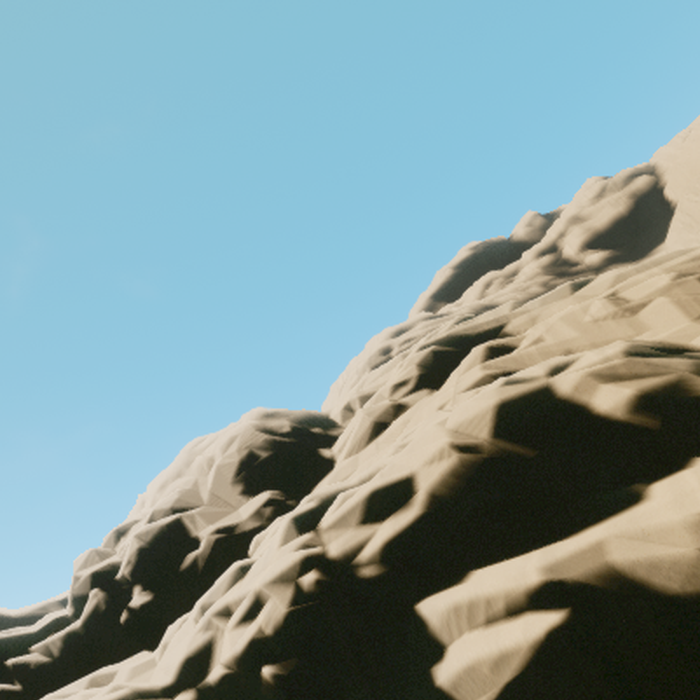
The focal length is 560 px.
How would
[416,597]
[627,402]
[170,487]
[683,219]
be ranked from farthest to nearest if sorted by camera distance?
[683,219] → [170,487] → [416,597] → [627,402]

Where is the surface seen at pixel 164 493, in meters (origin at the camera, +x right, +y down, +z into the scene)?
(-6.96, 5.63, 22.14)

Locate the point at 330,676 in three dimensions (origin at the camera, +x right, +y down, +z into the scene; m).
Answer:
(-0.30, 5.15, 8.34)

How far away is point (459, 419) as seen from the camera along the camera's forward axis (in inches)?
365

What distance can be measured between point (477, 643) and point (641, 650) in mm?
1923

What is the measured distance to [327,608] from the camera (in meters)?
8.64

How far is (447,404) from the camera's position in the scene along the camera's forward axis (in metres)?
13.4

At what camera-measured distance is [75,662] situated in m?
16.2

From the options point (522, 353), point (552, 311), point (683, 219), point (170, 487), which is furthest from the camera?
point (683, 219)

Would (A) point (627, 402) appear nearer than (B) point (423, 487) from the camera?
Yes

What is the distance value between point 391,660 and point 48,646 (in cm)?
1370

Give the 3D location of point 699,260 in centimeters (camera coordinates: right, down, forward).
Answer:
(850, -216, 1287)

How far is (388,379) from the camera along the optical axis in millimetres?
18802

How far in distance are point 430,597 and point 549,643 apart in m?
2.22

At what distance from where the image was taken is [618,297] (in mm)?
13191

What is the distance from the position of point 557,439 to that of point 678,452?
1.68 m

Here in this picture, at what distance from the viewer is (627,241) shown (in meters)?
75.1

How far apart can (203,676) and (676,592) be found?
8.57 m

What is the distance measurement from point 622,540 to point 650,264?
410 inches

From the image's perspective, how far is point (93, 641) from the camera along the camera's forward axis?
53.7 feet

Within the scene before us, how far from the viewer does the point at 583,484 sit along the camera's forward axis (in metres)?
7.69

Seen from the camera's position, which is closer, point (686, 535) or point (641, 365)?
point (686, 535)
